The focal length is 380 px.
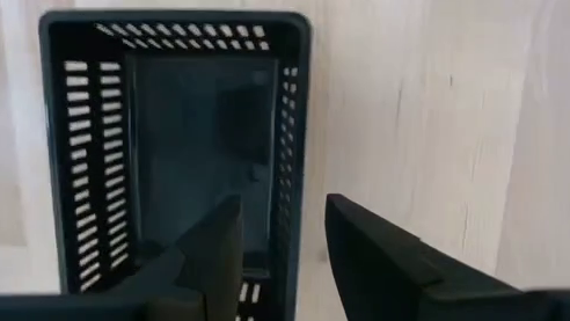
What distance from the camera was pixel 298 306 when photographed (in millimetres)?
218

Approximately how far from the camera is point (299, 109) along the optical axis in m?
0.147

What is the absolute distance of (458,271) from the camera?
0.066 m

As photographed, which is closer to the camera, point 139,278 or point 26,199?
point 139,278

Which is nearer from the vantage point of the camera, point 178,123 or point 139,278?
point 139,278

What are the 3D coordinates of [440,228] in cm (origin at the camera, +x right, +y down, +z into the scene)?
(8.1, 3.6, 20.4)

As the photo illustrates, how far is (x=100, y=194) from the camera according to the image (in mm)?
186

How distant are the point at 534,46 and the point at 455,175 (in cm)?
6.9

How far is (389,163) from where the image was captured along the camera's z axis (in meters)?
0.199

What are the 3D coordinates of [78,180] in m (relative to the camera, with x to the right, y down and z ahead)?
(-0.100, 0.010, 0.172)

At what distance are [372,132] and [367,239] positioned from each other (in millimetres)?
125

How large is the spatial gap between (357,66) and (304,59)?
58mm

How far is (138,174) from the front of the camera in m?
0.208

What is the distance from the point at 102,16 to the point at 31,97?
0.100 m

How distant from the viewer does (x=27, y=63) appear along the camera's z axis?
0.202 meters

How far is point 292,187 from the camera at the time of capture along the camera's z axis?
15.7 cm

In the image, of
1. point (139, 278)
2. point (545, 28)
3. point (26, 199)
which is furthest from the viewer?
point (26, 199)

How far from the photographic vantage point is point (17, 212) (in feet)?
0.721

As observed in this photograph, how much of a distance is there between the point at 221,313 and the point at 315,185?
0.138 metres

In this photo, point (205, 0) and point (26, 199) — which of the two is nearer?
point (205, 0)

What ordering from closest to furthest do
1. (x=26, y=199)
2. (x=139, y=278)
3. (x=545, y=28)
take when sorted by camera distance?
(x=139, y=278), (x=545, y=28), (x=26, y=199)

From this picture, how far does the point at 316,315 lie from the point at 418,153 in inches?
4.23

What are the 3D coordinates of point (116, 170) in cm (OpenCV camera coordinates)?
(-9.3, 0.6, 19.8)
